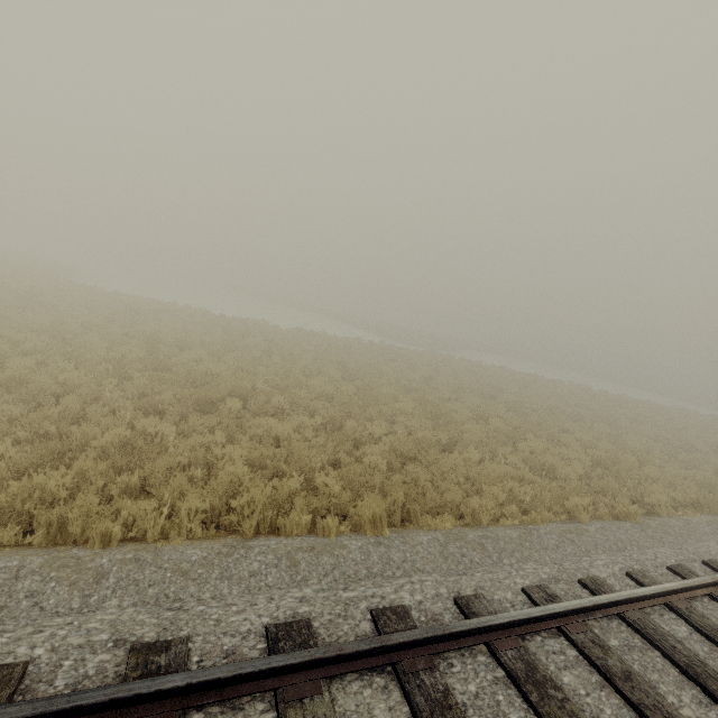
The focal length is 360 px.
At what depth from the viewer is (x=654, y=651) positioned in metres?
4.11

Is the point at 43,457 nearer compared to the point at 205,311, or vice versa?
the point at 43,457

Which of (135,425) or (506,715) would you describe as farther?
(135,425)

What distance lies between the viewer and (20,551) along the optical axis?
13.0 feet

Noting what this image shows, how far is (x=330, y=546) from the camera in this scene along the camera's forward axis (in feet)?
15.8

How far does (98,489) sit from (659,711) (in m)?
7.27

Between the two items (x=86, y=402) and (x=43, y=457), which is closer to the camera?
(x=43, y=457)

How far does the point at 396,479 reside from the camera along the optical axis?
25.7 ft

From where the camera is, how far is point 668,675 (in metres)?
3.83

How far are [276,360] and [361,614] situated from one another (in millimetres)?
12937

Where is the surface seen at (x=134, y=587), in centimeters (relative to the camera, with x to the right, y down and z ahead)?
(-227, 231, 362)

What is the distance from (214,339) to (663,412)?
34.0 m

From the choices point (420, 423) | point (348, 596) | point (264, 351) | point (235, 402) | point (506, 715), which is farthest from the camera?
point (264, 351)

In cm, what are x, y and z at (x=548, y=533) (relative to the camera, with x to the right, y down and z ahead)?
(338, 311, 641)

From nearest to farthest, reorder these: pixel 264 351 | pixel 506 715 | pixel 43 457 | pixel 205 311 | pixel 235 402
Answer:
pixel 506 715, pixel 43 457, pixel 235 402, pixel 264 351, pixel 205 311

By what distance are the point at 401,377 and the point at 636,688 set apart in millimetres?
14737

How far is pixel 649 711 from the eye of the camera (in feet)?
10.9

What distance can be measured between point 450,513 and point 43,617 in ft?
19.6

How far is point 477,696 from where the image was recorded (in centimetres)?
317

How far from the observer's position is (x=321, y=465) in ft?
24.5

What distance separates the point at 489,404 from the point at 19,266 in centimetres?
3455

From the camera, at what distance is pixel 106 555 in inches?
155

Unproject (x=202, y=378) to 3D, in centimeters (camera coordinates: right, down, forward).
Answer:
(-495, 62, 1135)
